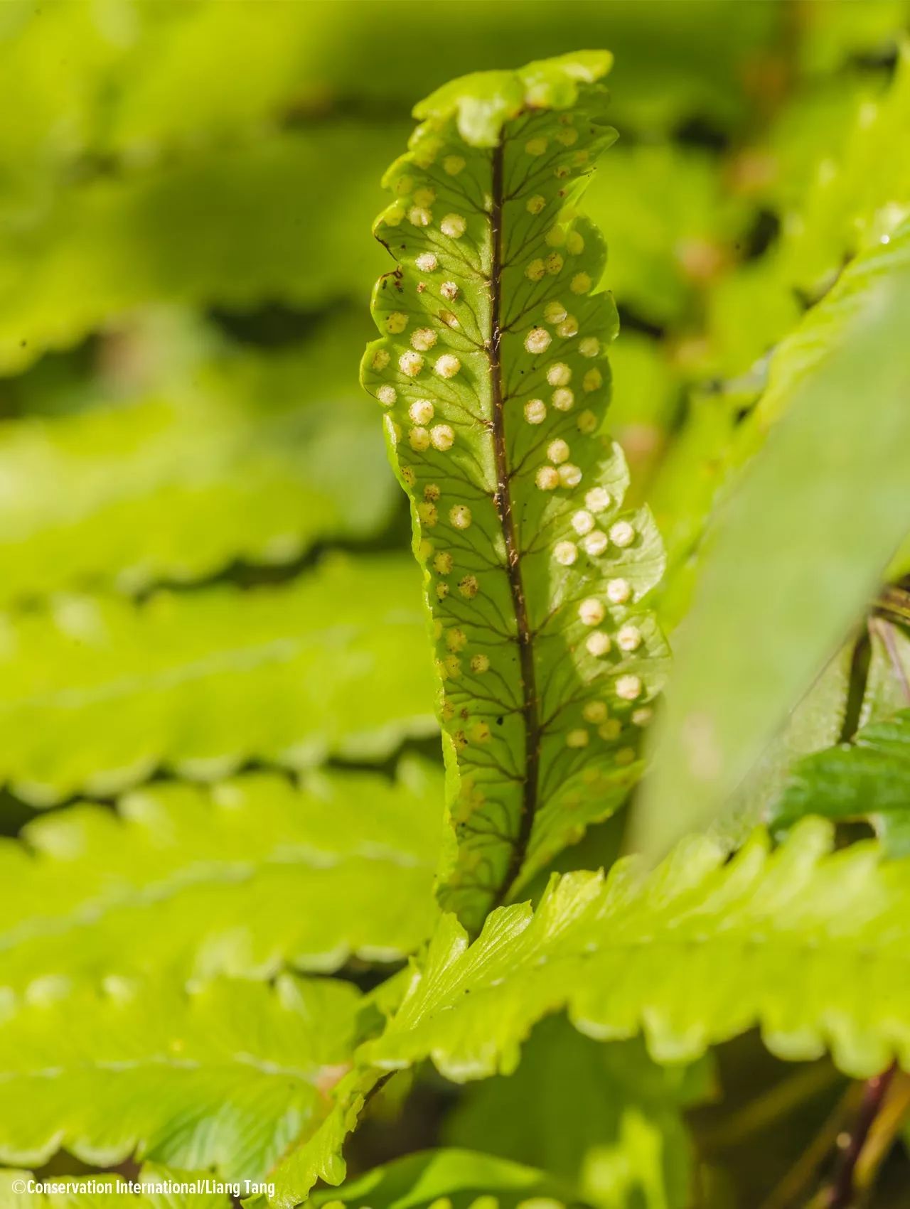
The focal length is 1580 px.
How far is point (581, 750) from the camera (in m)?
0.104
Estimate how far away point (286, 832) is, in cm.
13.2
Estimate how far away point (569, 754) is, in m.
0.104
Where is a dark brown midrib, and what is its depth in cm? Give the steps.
Location: (511, 541)
Edges: (493, 153), (505, 897)
Size in the image = sqrt((505 - 493)^2 + (897 - 153)^2) = 744 px
Physical size ≈ 4.7 cm
Depth = focal length * physical size / size in the image = 1580 * 4.7 / 744 = 10.0 cm
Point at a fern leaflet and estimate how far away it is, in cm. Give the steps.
Location: (515, 463)
Edges: (490, 77), (539, 862)
Size in the image = sqrt((539 - 490)^2 + (862 - 77)^2) = 787 px
Physical size ≈ 4.8 cm
Depth = focal length * physical size / size in the image = 1580 * 4.8 / 787 = 9.6 cm
